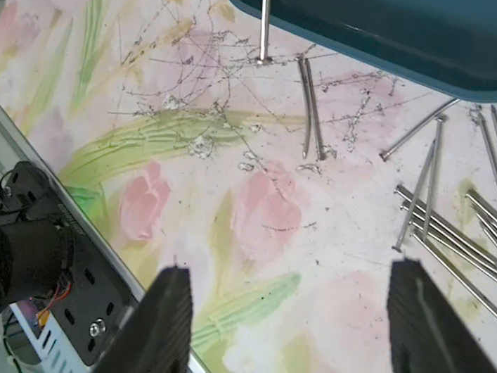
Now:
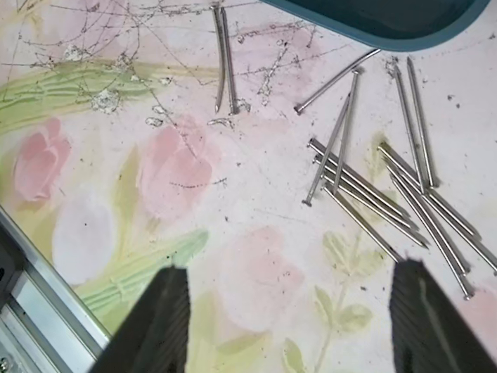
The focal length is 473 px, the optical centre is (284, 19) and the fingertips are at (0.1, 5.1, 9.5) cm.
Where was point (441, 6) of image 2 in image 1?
out of view
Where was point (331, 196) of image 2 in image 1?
[420, 243]
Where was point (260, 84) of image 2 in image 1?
[345, 131]
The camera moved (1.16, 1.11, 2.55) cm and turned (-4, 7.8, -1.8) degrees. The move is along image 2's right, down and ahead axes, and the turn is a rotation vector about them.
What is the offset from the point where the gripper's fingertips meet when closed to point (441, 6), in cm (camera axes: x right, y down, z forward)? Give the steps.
In image 1: out of view, so can't triangulate
Depth ≈ 29.7 cm
Right of the camera = (x − centre x) × depth / focal length = (441 − 284) × 29.7 / 473 = 9.9 cm
Down from the camera = (y − centre y) × depth / focal length = (6 − 19) × 29.7 / 473 = -0.8 cm
Offset = (right, down, depth) − fingertips = (9.9, -0.8, 29.7) − (0.1, 5.1, 9.5) = (9.8, -5.9, 20.2) cm
If I closed now, would that point be between the fingertips? no
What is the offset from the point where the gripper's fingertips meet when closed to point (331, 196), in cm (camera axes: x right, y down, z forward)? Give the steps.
In image 1: (420, 243)
Lens distortion: small, but non-square pixels can throw off triangulation
Depth ≈ 30.4 cm
Right of the camera ≈ 3.0 cm
Down from the camera ≈ 10.6 cm
Offset = (right, down, depth) − fingertips = (3.0, 10.6, 30.4) − (0.1, 5.1, 9.5) = (2.9, 5.5, 20.9) cm
If I closed now, would that point be between the fingertips? no
